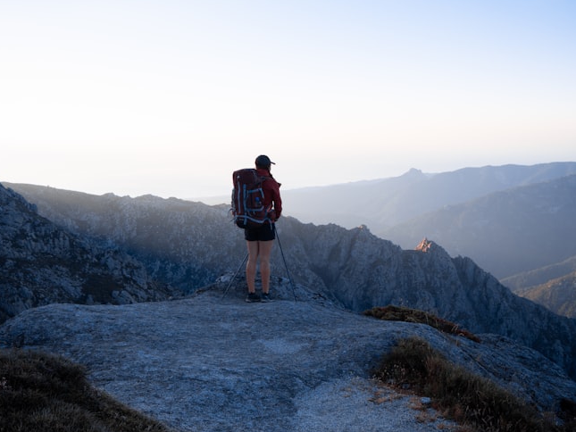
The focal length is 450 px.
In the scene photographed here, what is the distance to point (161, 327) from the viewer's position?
1404cm

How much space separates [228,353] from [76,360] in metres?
3.89

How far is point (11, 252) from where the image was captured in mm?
61503

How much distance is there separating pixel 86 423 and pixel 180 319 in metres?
10.1

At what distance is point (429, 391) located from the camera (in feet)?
32.5

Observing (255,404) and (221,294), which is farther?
(221,294)

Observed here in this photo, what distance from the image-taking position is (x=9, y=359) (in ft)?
22.1

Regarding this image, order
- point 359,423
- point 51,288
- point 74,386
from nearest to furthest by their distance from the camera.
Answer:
point 74,386 < point 359,423 < point 51,288

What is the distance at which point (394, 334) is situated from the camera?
527 inches

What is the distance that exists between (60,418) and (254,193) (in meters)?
11.1

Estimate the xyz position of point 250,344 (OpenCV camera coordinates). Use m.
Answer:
(-1.14, 3.77, 13.32)

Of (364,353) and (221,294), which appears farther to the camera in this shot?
(221,294)

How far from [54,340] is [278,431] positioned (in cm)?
736

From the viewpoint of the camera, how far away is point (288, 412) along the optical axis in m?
9.29

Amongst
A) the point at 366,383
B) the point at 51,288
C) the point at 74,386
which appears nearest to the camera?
the point at 74,386

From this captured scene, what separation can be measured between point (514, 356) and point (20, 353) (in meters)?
20.6

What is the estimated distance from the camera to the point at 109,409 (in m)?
6.44

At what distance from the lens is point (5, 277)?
55120 millimetres

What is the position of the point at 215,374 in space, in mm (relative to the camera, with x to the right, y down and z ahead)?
(-1684, 3625, 10332)

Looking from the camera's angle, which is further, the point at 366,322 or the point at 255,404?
the point at 366,322

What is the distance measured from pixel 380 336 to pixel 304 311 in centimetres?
446

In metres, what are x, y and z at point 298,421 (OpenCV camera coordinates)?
(0.18, 3.99, 8.93)

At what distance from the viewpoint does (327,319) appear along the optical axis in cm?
1682
